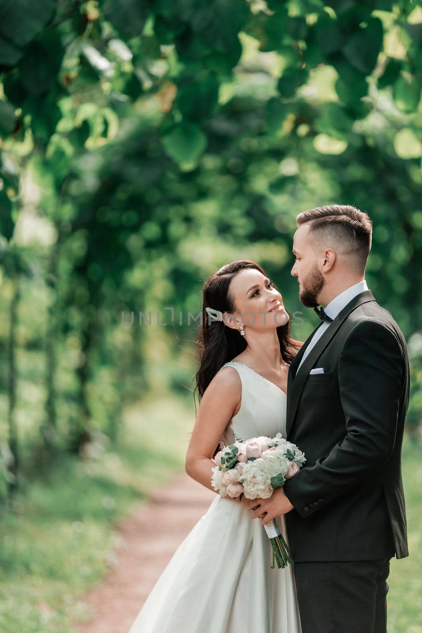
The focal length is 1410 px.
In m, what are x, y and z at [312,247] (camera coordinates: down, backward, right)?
(-0.29, -5.91, 0.43)

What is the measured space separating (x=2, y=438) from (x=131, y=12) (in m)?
11.9

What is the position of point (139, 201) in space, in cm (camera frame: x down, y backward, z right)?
(-141, -1722, -87)

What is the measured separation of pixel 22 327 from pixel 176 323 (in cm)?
1596

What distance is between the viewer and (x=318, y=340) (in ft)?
19.6

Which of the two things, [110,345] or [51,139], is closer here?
[51,139]

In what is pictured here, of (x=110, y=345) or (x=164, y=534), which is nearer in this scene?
(x=164, y=534)

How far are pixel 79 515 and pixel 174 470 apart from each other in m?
9.94

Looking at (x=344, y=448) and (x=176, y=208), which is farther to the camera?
(x=176, y=208)

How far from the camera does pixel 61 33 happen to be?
6746 millimetres

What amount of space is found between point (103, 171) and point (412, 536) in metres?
5.36

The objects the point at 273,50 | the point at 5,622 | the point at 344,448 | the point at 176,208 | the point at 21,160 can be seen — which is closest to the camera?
the point at 344,448

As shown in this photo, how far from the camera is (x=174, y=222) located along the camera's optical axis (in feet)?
65.4

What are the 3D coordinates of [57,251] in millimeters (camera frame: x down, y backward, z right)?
(-859, -18500, -2020)

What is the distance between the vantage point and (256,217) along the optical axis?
65.4 ft

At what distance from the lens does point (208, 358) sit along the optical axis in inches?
295

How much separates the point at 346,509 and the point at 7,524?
9.37 metres

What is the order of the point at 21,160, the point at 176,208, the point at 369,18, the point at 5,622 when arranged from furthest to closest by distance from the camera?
the point at 176,208 → the point at 21,160 → the point at 5,622 → the point at 369,18

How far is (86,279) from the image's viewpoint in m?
19.5

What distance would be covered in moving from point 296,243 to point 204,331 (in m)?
1.61

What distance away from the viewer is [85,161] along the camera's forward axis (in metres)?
16.1

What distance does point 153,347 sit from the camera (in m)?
51.3

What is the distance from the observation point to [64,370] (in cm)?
2169
